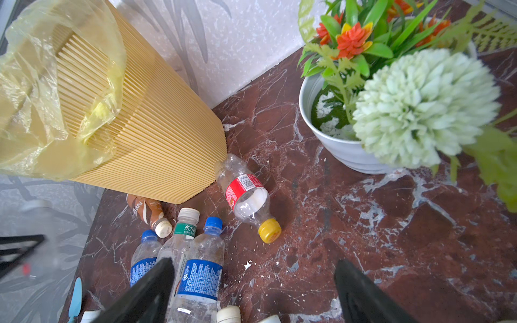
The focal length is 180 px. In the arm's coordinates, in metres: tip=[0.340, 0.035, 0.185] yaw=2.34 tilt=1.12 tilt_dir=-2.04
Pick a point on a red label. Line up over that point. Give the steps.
Red label: pixel (246, 182)
Spot straight below the gripper: (331, 274)
Offset right in the image ≈ -0.085 m
Offset up in the image ≈ 0.116 m
Image right, in the arm's axes = (cos(yaw), sin(yaw)) = (cos(2.34), sin(2.34)) = (-0.696, 0.718)
Image up, in the arm's axes = (-sin(yaw), cos(yaw)) = (-0.718, -0.696)
Move = offset right · image right + offset up · image up = -0.085 · (-0.696, 0.718) + 0.116 · (-0.718, -0.696) = (-0.024, -0.142) m
Goal = tip + move = (0.340, 0.035) + (-0.024, -0.142) = (0.316, -0.107) m
Length of the move = √((-0.024)² + (-0.142)²) = 0.144 m
Lined up before the move (within 0.02 m)? 0.144 ≥ 0.02, so no
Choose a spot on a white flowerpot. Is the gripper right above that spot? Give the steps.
White flowerpot: pixel (347, 150)
Spot straight below the gripper: (331, 274)
Offset right in the image ≈ 0.058 m
Offset up in the image ≈ 0.090 m
Image right, in the arm's axes = (cos(yaw), sin(yaw)) = (cos(2.34), sin(2.34)) = (-0.696, 0.718)
Image up, in the arm's axes = (-sin(yaw), cos(yaw)) = (-0.718, -0.696)
Move = offset right · image right + offset up · image up = 0.058 · (-0.696, 0.718) + 0.090 · (-0.718, -0.696) = (-0.105, -0.021) m
Goal = tip + move = (0.340, 0.035) + (-0.105, -0.021) = (0.235, 0.014) m
Length of the move = √((-0.105)² + (-0.021)²) = 0.107 m
Lined up (within 0.02 m)? 0.107 ≥ 0.02, so no
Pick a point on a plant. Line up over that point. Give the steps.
Plant: pixel (421, 106)
Spot straight below the gripper: (331, 274)
Offset right in the image ≈ 0.097 m
Offset up in the image ≈ 0.066 m
Image right, in the arm's axes = (cos(yaw), sin(yaw)) = (cos(2.34), sin(2.34)) = (-0.696, 0.718)
Image up, in the arm's axes = (-sin(yaw), cos(yaw)) = (-0.718, -0.696)
Move = offset right · image right + offset up · image up = 0.097 · (-0.696, 0.718) + 0.066 · (-0.718, -0.696) = (-0.115, 0.024) m
Goal = tip + move = (0.340, 0.035) + (-0.115, 0.024) = (0.225, 0.059) m
Length of the move = √((-0.115)² + 0.024²) = 0.117 m
Lined up before the move (within 0.02 m)? 0.117 ≥ 0.02, so no
